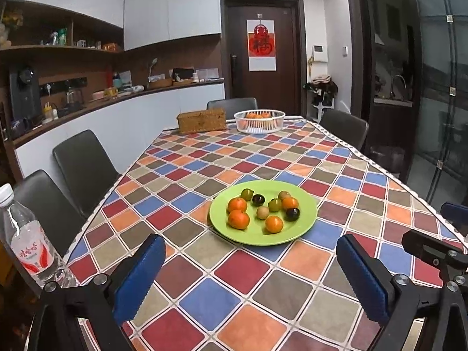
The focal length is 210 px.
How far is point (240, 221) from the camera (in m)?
0.376
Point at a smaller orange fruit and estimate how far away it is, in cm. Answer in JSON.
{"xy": [290, 203], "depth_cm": 42.3}
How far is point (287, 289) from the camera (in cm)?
27.3
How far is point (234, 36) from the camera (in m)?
2.102
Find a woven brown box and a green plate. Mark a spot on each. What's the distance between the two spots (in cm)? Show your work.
Woven brown box: pixel (201, 120), depth ≈ 104.2 cm
Green plate: pixel (287, 234), depth ≈ 35.6 cm
Offset across the image ≈ 50.6 cm
Depth offset = 104.2 - 35.6 = 68.6 cm
Distance = √(offset across the image² + depth offset²) = √(50.6² + 68.6²) = 85.2 cm
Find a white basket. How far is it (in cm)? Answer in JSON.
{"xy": [259, 122], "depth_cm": 95.0}
